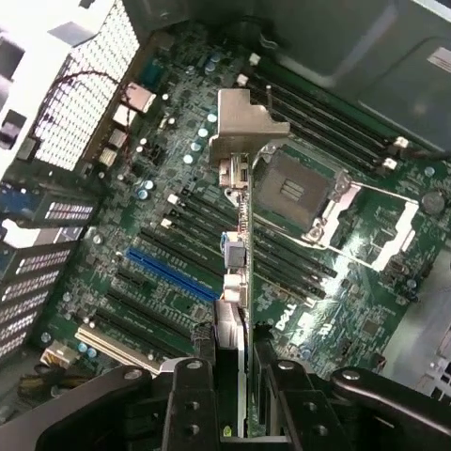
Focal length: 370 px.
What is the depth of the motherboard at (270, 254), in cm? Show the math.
True size ≈ 30.0 cm
Edge pixels: (91, 172), (402, 315)
Size in the image = √((402 − 91)² + (315 − 172)²) = 342 px
Depth = focal length × true size / size in the image = 370 × 30.0 / 342 = 32.5 cm
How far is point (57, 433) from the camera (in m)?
0.077
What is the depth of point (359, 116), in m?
0.323
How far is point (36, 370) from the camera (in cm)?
30.8
